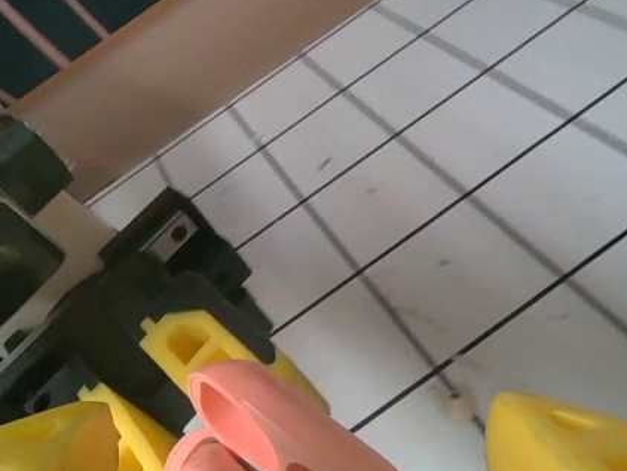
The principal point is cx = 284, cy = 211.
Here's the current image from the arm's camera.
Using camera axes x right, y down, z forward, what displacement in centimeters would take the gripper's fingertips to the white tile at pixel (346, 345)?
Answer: [4.1, 5.9, 31.5]
